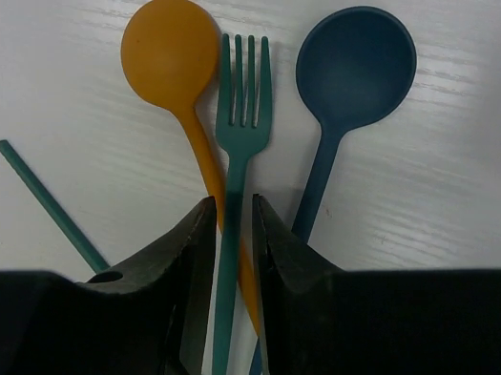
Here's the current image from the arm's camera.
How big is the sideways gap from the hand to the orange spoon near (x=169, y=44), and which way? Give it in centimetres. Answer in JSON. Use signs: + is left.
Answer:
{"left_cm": 2.5}
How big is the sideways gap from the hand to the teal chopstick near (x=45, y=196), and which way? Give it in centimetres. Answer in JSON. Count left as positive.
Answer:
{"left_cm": 9.1}
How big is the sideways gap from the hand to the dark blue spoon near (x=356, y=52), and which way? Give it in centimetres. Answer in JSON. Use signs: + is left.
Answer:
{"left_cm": -4.3}
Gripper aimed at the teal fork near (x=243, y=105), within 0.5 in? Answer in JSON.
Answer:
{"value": false}
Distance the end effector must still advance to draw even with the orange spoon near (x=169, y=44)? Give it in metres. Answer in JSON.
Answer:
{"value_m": 0.046}
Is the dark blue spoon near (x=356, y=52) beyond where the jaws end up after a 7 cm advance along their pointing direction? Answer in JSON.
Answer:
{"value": false}
